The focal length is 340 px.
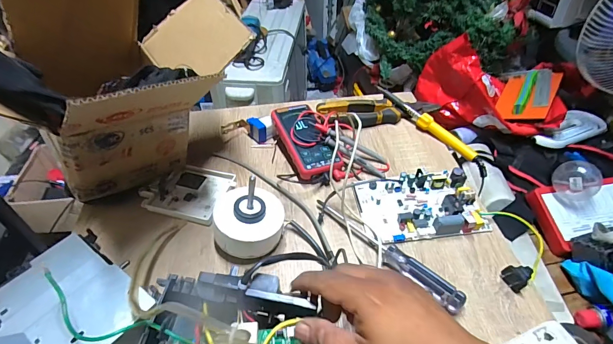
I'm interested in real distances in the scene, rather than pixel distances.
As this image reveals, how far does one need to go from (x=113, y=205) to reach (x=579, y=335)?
898 millimetres

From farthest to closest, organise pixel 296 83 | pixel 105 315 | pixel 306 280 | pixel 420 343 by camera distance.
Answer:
pixel 296 83 → pixel 105 315 → pixel 306 280 → pixel 420 343

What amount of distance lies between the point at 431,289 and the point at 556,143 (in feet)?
2.485

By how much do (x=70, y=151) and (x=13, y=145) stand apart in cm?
144.1

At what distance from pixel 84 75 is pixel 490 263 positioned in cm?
61.6

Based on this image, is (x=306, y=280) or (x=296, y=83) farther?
(x=296, y=83)

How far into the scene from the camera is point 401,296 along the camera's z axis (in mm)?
265

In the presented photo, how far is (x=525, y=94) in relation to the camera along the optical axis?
0.983 m

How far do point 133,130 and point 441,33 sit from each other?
1.021m

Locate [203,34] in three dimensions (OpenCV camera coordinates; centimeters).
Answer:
(-14.3, -19.2, 47.7)

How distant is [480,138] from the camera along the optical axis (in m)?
1.036

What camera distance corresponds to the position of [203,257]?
0.456m

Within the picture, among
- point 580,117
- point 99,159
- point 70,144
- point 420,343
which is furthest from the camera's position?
point 580,117

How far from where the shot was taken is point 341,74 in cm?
195.2

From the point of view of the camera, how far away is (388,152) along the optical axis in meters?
0.593

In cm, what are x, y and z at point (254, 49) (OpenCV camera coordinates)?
(-18.5, -43.7, 122.3)

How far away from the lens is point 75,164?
41.3 cm

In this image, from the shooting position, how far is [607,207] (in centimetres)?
84.0

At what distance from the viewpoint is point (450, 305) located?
1.290 feet

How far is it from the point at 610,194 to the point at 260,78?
1.020 m

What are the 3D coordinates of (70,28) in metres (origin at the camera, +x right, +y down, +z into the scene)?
(-0.302, -0.183, 0.438)

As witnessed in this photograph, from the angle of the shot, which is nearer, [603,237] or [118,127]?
[118,127]

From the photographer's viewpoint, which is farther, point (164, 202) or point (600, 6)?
point (600, 6)
